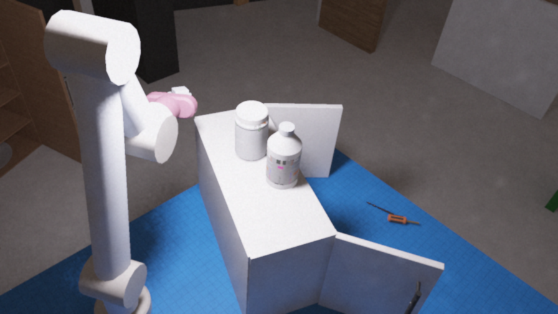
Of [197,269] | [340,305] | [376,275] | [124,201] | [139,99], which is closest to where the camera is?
[139,99]

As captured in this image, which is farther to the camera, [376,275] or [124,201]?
[376,275]

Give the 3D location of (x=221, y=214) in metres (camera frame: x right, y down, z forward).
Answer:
(-0.127, 0.126, 0.976)

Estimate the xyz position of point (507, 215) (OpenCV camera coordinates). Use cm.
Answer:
(107.8, 27.8, 208.4)

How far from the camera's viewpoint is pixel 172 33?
255.6cm

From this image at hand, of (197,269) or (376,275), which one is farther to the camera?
(197,269)

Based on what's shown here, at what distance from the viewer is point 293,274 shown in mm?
891

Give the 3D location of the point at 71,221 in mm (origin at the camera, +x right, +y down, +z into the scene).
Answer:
(-885, 275, 1885)

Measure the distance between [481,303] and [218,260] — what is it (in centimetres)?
64.3

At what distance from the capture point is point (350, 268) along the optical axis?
89.1 cm

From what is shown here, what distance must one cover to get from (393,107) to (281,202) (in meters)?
1.920

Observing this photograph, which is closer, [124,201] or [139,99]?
[139,99]

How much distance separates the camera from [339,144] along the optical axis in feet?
7.778

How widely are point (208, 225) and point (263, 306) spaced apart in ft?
1.006

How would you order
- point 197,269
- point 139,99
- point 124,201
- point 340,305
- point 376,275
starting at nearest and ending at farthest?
point 139,99
point 124,201
point 376,275
point 340,305
point 197,269

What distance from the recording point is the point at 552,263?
1.905m

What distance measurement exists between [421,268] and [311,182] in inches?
20.84

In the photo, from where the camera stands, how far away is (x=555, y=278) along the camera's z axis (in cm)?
184.9

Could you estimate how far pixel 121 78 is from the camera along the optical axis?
0.648 m

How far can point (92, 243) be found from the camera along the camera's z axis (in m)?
0.811

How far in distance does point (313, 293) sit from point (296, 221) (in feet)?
0.733

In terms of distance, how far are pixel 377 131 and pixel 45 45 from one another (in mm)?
2058

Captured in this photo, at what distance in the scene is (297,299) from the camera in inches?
38.44
